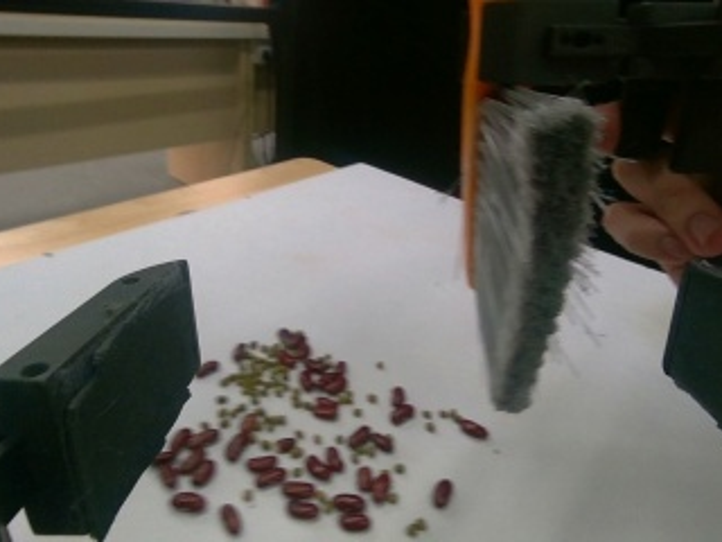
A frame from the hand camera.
- The point at 423,125 and the grey bristles at pixel 526,249: which one is nearer to the camera?
- The grey bristles at pixel 526,249.
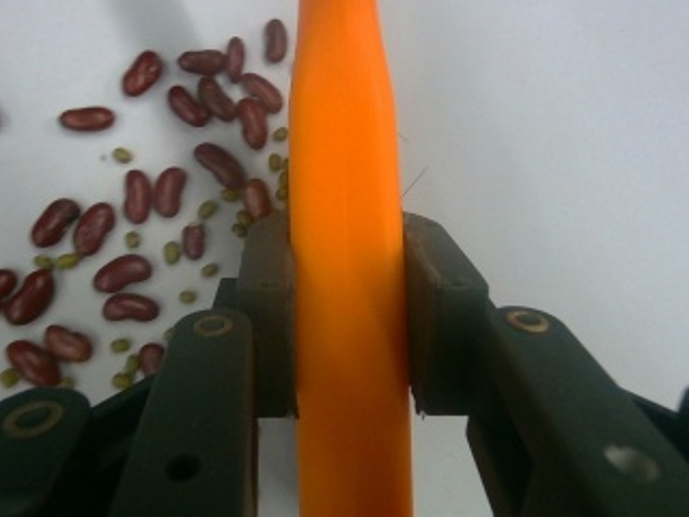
- The point at 63,203 and the orange handle at pixel 347,216: which one is nearer to the camera?
- The orange handle at pixel 347,216.
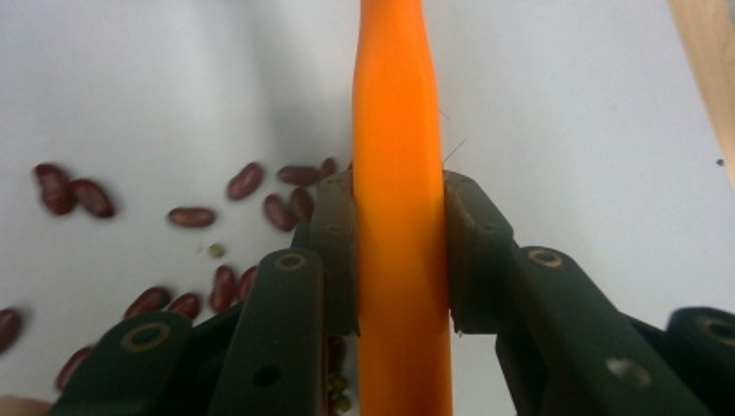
- The point at 699,163 and the point at 439,205: which one is nearer to the camera?
- The point at 439,205.
